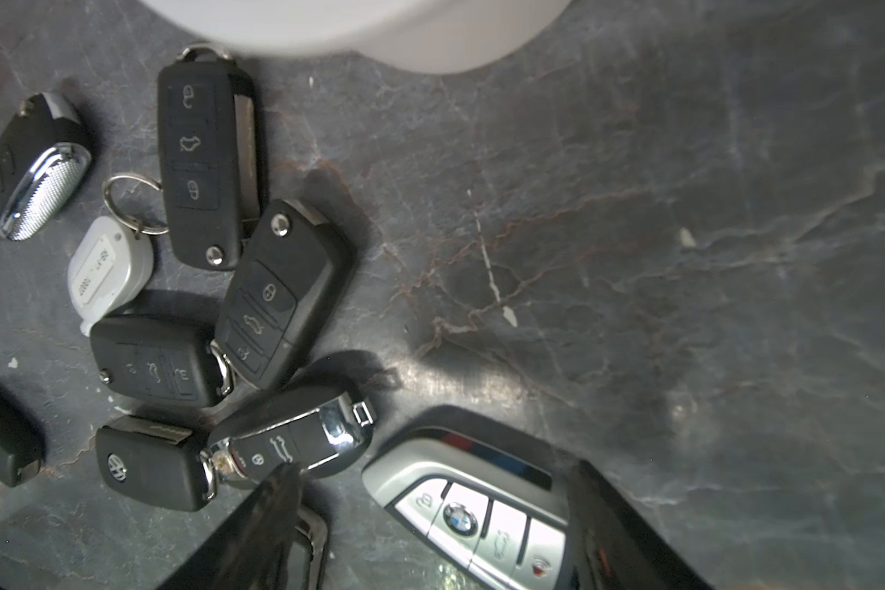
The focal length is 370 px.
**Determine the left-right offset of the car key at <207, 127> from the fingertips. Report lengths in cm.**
It's 7.3 centimeters left.

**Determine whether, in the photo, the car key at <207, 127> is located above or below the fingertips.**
The car key at <207, 127> appears above the fingertips in the photo.

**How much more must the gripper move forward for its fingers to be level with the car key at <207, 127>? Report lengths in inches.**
That'd be 2.3 inches.

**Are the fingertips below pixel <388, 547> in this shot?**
No.

